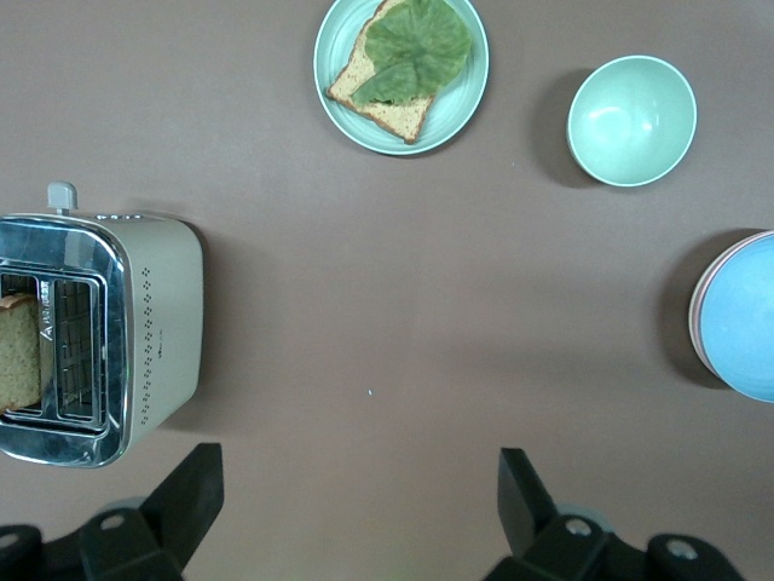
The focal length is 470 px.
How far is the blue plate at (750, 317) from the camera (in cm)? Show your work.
Physical size ≈ 16.5 cm
Edges: (731, 247), (731, 386)
Apparent size = 386 − 247 = 139 px
Distance from the camera = focal length × physical size ÷ apparent size = 470 × 16.5 ÷ 139 = 55.8 cm
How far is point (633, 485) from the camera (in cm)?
62.2
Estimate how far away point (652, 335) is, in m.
0.587
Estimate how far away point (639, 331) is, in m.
0.587
